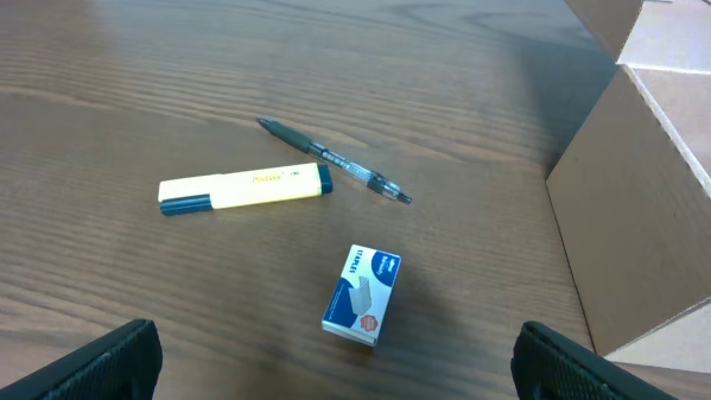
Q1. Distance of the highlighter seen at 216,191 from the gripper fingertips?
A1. around 18.6 cm

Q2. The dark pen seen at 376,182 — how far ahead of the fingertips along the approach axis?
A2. around 18.7 cm

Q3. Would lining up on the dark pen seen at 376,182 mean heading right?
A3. yes

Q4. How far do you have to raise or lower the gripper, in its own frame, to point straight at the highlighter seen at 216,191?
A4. 3.3 cm down

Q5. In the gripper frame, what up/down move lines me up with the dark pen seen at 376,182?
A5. 3.5 cm down

